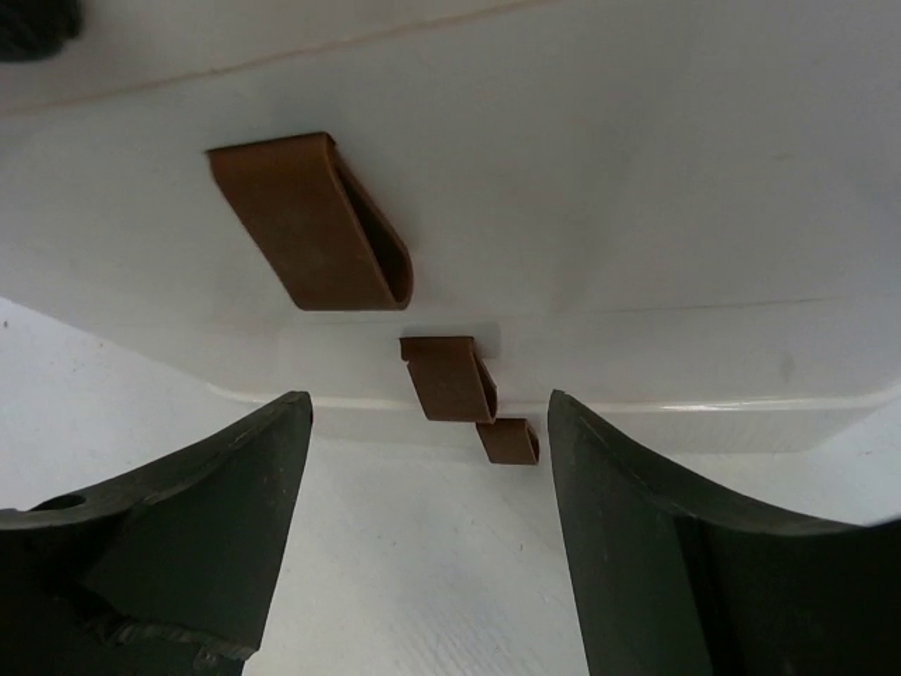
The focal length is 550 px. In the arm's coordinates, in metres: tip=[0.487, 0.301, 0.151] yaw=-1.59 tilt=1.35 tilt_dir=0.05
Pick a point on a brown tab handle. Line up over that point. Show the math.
Brown tab handle: pixel (320, 231)
Going straight down, the gripper lands at: (427, 407)
Offset right in the image ≈ 0.007 m (measured in the arm's xy plane; from this camera angle, the point appears left of the landing spot)
Offset up in the image ≈ 0.003 m
Image right, in the arm's axes = (cos(yaw), sin(yaw)) = (cos(-1.59), sin(-1.59)) = (-0.019, -1.000)
Image up, in the arm's axes = (-sin(yaw), cos(yaw)) = (1.000, -0.019)
Move = offset right × image right + offset up × image up = 0.007 × (-0.019, -1.000) + 0.003 × (1.000, -0.019) = (0.003, -0.007) m
Goal = tip + move = (0.487, 0.301) + (0.003, -0.007) = (0.490, 0.294) m
Distance to move = √(0.003² + (-0.007)²) = 0.008 m
Lined up before the move (within 0.02 m)? 0.008 < 0.02, so yes
